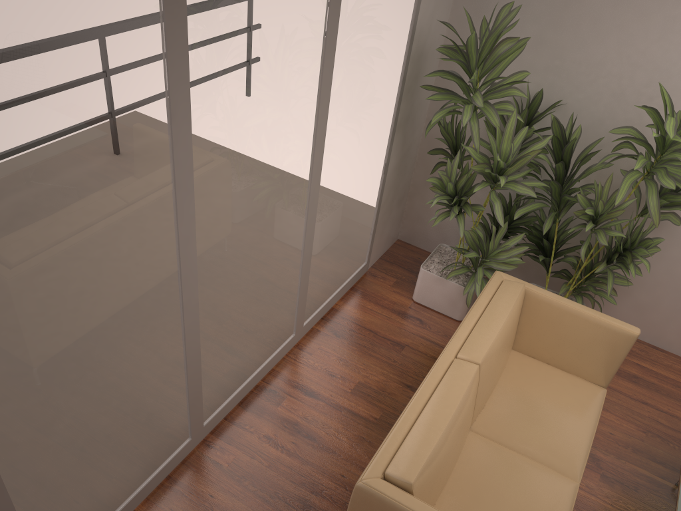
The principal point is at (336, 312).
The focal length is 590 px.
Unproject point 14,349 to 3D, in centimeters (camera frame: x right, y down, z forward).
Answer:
(-100, 11, 182)

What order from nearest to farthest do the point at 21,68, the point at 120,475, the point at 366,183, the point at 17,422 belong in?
the point at 21,68 → the point at 17,422 → the point at 120,475 → the point at 366,183

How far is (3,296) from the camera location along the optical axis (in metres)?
1.70

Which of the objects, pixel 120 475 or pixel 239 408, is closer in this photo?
pixel 120 475

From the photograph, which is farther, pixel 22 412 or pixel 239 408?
pixel 239 408

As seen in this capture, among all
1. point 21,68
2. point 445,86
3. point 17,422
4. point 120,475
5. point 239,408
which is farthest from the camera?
point 445,86

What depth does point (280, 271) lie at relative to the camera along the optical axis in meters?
3.26

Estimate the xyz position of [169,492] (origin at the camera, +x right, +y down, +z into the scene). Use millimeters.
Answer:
(-865, 929, 3039)

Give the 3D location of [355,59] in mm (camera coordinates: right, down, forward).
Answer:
(99, -1292, 2998)

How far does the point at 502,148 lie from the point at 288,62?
1.45 meters

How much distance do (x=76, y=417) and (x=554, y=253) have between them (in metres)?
3.21

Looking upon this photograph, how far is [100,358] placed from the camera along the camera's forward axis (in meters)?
2.21

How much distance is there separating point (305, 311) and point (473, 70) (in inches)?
69.7

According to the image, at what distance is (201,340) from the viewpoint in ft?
9.23

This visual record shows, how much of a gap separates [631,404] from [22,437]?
3.61 m

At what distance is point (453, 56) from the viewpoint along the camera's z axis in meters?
3.45

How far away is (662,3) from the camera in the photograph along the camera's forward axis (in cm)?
333

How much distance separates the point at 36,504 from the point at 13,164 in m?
1.34

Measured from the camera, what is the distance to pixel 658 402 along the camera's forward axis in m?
3.98

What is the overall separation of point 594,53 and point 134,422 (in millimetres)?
3404

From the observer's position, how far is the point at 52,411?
2.09m

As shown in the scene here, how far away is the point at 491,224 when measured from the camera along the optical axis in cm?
432

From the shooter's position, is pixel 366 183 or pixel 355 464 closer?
pixel 355 464
